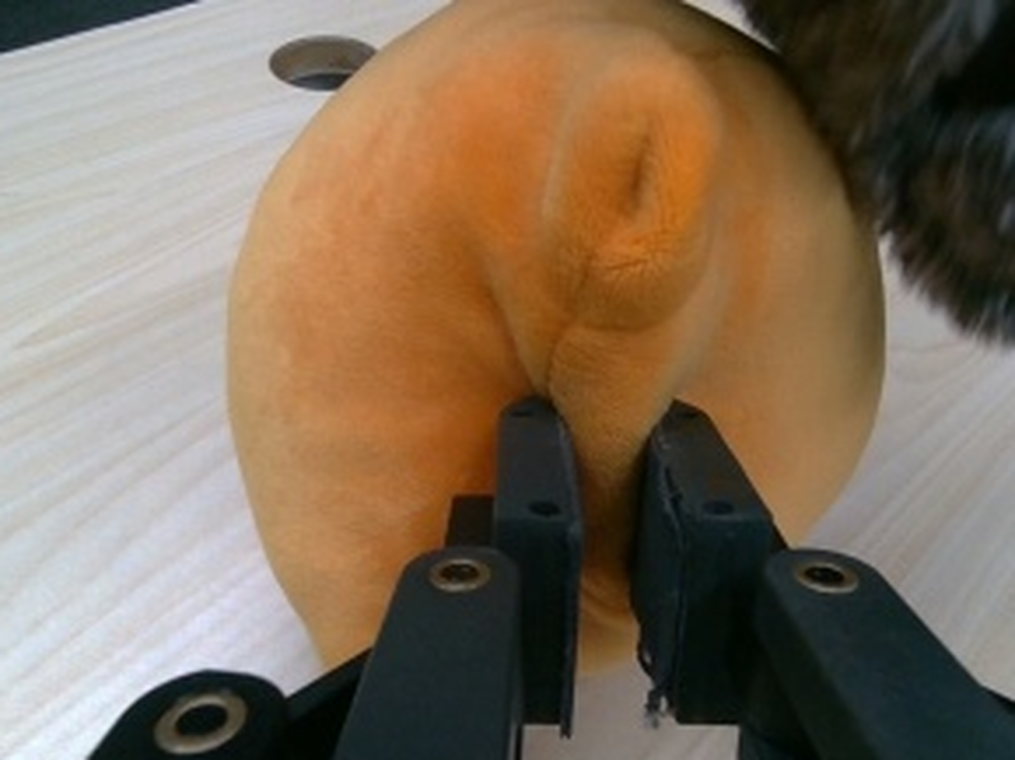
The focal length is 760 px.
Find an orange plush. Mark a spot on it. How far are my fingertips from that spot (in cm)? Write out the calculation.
Where the fingertips would meet: pixel (596, 470), depth ≈ 11.4 cm
Orange plush: pixel (561, 225), depth ≈ 10.1 cm
Forward = object depth − fingertip depth = 10.1 − 11.4 = -1.3 cm
Right of the fingertips ≈ -0.6 cm
Down from the fingertips ≈ -3.3 cm
Straight-line distance = √(forward² + right² + down²) = √((-1.3)² + (-0.6)² + (-3.3)²) = 3.6 cm
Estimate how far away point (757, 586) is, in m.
0.075
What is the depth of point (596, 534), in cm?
10.1
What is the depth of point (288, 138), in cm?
30.2
